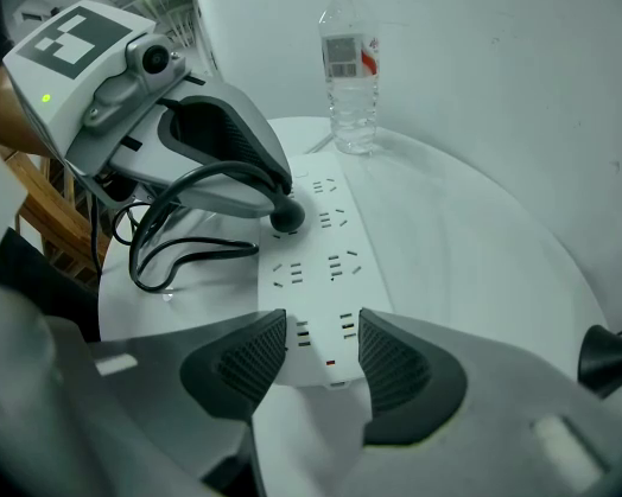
Depth-wise, the white power strip @ [322, 263] or pixel [361, 326]: which comes first?
1) pixel [361, 326]
2) the white power strip @ [322, 263]
1
In this image, which is closer: pixel [471, 196] or the black plug @ [286, 215]?
1) pixel [471, 196]
2) the black plug @ [286, 215]
2
From the camera, how far is pixel [399, 85]?
1) 3.7 inches
2) 17.2 inches
3) 7.9 inches
3
10 inches — is pixel [417, 234] closer than that to the camera?
1) Yes
2) No
1
what depth is pixel [458, 242] at
1) 8.4 inches
2) 12.0 inches
3) 5.9 inches
3
Does the gap between the lens and pixel [424, 318] exceed 3 inches?
1) Yes
2) No
1
